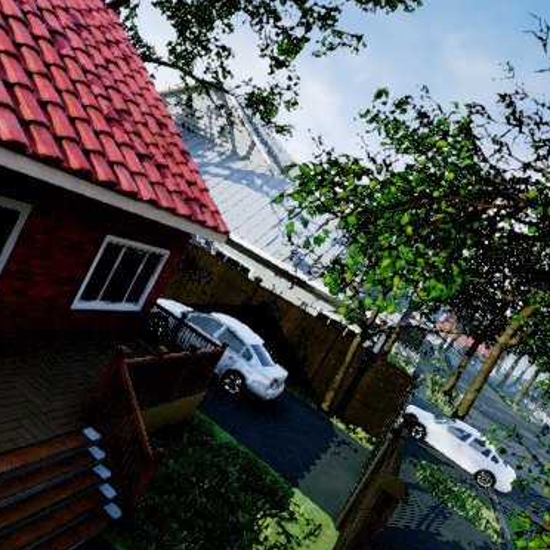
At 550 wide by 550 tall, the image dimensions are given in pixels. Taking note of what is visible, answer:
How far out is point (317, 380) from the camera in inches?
631

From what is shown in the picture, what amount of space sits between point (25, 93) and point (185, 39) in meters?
14.1

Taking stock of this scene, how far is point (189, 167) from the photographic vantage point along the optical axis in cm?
999

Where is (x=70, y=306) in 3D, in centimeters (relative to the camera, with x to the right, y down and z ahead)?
(-346, 53, 778)

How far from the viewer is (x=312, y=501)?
370 inches

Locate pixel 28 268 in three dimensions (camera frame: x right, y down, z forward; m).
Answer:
(-3.55, -0.10, 6.62)

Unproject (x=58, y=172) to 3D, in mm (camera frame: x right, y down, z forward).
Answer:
(-2565, -1210, 5473)

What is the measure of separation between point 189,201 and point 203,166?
45.7 feet

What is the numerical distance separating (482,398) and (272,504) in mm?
45448

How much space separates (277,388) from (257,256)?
7.52 meters

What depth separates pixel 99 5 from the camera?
34.5ft

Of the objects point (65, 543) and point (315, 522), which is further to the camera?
point (315, 522)

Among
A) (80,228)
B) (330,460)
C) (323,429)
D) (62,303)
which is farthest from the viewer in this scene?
(323,429)

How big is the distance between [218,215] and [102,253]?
2734 mm

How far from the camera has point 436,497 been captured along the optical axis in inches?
537

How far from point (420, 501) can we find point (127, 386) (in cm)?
985

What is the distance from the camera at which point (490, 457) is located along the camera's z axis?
691 inches

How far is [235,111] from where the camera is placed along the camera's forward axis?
23.3m

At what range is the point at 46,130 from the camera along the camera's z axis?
5.38 meters

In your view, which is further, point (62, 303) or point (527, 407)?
point (527, 407)

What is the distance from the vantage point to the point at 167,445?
8.31 m

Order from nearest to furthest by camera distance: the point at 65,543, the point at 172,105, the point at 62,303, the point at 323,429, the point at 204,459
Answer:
the point at 65,543
the point at 62,303
the point at 204,459
the point at 323,429
the point at 172,105
